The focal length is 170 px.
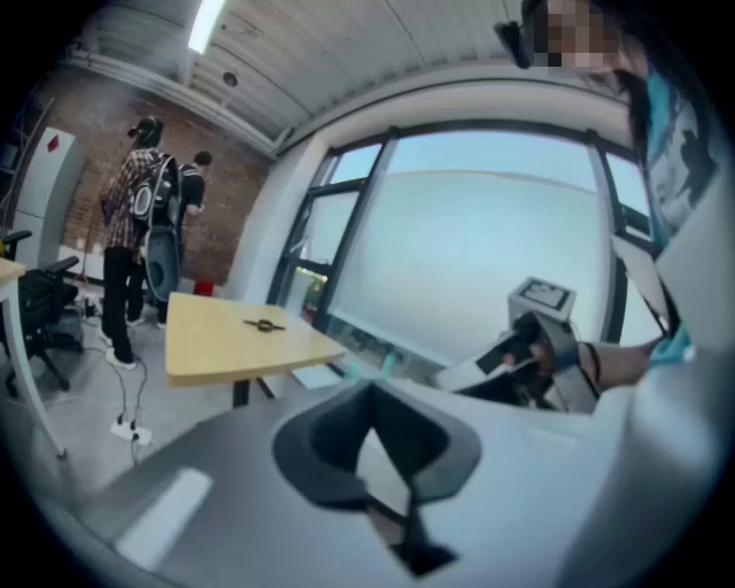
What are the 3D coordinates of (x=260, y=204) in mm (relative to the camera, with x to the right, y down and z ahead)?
(-1579, -1295, 2114)

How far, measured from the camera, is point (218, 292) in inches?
89.83

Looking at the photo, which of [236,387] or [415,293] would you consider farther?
[415,293]

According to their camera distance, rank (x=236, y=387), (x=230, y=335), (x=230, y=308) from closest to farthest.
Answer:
(x=230, y=335) → (x=236, y=387) → (x=230, y=308)

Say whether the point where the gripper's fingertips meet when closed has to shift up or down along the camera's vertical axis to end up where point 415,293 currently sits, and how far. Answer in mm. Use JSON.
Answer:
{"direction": "up", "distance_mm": 57}

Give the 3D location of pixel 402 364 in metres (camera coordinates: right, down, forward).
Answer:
(0.215, 0.453, 1.053)

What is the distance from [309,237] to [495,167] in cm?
184.9

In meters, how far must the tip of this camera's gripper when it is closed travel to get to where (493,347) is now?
0.112

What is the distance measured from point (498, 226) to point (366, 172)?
134.7 centimetres

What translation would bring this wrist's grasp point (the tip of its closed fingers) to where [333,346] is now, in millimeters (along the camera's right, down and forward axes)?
(-164, 178, 628)

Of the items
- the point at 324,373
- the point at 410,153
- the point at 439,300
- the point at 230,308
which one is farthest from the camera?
the point at 410,153

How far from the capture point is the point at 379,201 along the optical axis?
1.362 metres

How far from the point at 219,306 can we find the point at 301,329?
0.407 m

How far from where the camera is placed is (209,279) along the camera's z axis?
212.7cm

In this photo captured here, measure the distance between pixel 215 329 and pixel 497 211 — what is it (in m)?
1.491

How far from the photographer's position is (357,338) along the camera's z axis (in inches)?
50.58

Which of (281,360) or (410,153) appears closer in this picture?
(281,360)

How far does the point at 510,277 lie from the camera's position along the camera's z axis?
78.4cm

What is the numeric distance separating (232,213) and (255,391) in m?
2.576

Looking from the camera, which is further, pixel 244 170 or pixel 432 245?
pixel 244 170

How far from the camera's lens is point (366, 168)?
1.573 meters

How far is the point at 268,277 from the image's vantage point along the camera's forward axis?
1.830m

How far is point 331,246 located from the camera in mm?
1623

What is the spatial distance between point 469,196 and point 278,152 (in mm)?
2998

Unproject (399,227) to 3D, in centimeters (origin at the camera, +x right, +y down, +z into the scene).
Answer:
(22.1, -48.7, 121.8)

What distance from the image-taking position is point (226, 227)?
2142 mm

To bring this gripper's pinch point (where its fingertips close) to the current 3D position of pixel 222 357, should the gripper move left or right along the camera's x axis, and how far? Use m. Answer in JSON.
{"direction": "left", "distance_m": 0.386}
